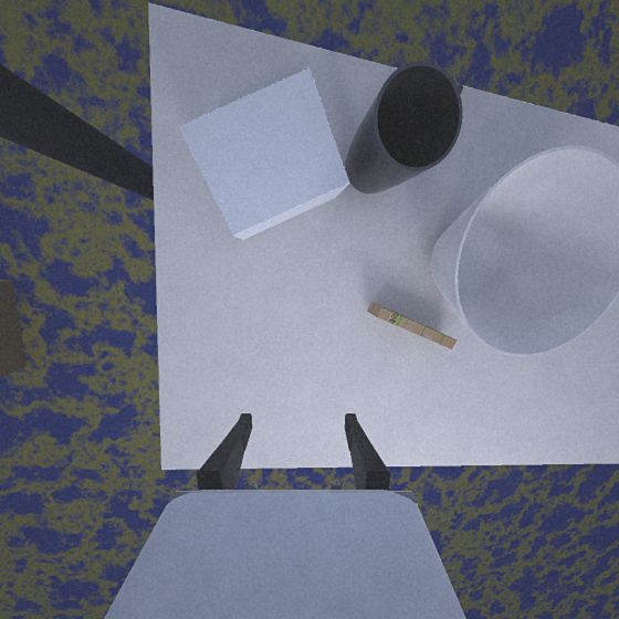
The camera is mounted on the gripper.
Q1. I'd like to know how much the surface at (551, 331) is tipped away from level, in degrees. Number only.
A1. 68

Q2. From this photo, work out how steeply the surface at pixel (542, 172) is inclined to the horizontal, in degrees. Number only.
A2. 67

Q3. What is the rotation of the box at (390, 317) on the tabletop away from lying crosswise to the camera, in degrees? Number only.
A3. 24

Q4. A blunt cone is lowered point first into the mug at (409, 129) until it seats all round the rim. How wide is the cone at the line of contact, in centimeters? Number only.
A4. 6.7

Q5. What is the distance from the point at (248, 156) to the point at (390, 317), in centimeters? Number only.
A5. 22.6

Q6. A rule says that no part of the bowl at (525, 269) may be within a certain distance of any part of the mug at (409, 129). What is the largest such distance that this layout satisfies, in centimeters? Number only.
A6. 4.6

